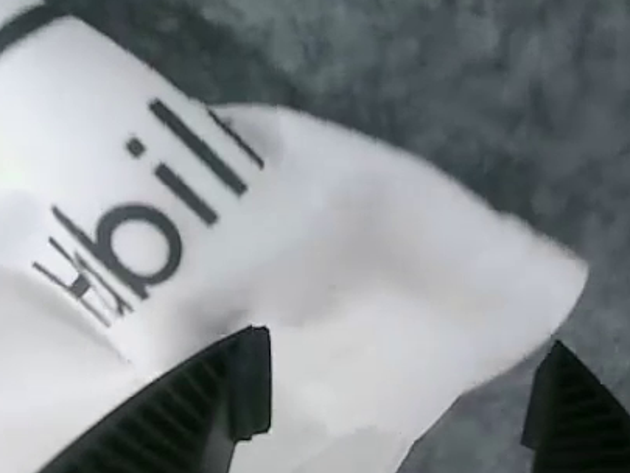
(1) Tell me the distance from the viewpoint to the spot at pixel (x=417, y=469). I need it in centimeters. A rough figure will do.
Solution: approx. 16 centimetres
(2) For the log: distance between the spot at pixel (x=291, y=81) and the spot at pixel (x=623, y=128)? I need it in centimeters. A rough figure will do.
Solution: approx. 5 centimetres
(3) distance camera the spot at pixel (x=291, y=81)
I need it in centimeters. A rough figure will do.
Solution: approx. 11 centimetres
